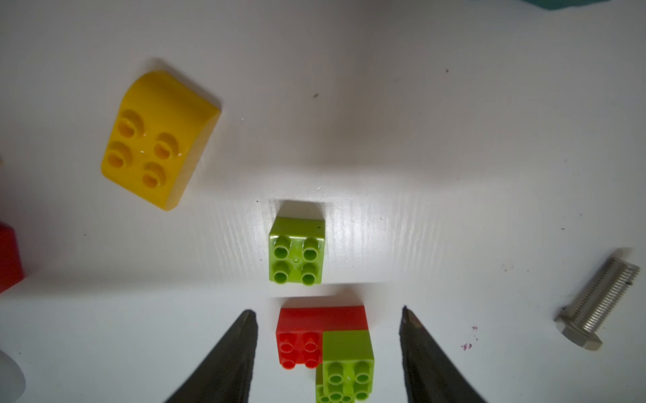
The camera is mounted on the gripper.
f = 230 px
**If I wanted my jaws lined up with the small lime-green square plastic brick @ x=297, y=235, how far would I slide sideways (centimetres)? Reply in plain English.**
Laterally, the small lime-green square plastic brick @ x=297, y=235 lies away from the gripper tips by 1.9 centimetres left.

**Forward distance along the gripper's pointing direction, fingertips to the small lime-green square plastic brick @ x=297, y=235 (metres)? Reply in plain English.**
The axial distance from the jaws to the small lime-green square plastic brick @ x=297, y=235 is 0.043 metres.

